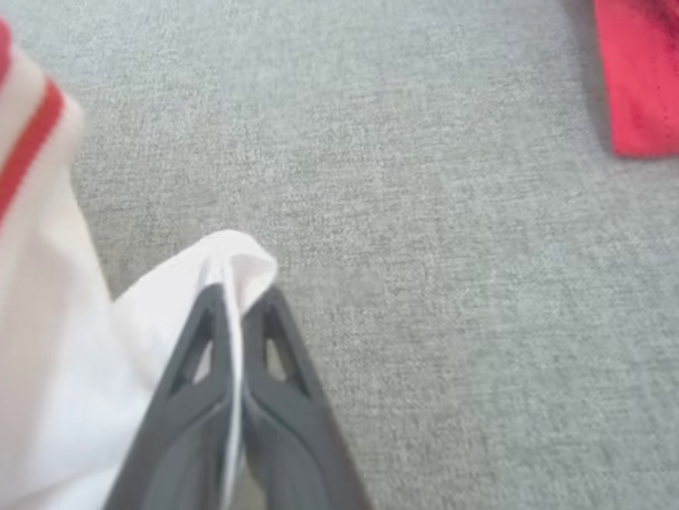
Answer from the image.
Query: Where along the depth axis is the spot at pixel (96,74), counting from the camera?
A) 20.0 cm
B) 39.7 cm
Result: A
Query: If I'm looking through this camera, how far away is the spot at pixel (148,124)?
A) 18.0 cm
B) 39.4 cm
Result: A
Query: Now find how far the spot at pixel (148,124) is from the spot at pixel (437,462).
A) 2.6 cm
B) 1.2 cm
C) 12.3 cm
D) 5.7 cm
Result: C
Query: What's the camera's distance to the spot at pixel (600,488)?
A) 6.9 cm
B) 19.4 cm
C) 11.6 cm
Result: C
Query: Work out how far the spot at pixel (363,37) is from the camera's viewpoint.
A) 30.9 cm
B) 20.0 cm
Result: B
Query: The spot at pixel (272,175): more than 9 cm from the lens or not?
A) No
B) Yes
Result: B
